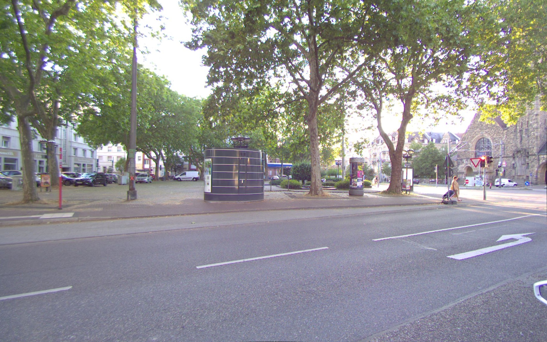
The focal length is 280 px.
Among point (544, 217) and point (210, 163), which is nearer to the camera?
point (544, 217)

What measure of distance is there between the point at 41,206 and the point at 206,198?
6681 mm

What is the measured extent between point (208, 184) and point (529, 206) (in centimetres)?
1624

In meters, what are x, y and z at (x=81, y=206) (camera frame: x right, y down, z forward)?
(-8.01, 1.34, 11.56)

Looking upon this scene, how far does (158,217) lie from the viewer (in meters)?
10.2

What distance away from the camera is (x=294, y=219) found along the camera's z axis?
1024cm

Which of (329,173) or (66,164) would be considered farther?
(66,164)

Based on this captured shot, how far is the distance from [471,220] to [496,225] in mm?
1014

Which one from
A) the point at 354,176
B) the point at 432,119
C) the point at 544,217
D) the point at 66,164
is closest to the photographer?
the point at 544,217

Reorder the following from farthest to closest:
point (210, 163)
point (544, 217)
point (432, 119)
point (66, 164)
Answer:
point (66, 164)
point (432, 119)
point (210, 163)
point (544, 217)

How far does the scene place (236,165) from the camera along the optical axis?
47.8 ft

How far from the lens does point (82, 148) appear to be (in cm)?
6423

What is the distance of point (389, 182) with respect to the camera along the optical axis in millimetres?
23356

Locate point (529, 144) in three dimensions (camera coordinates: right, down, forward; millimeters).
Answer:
(55249, -5905, 60951)

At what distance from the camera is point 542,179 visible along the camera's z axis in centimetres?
6033

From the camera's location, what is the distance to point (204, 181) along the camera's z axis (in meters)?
14.7

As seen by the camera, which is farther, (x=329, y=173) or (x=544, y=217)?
(x=329, y=173)

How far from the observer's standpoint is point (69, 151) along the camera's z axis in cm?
5893

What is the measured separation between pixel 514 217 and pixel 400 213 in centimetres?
377

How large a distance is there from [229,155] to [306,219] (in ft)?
19.7

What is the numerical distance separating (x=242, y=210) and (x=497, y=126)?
80165 millimetres

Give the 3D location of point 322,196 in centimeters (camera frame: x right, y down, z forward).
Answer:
(298, 145, 1799)

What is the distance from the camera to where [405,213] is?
11.9 metres
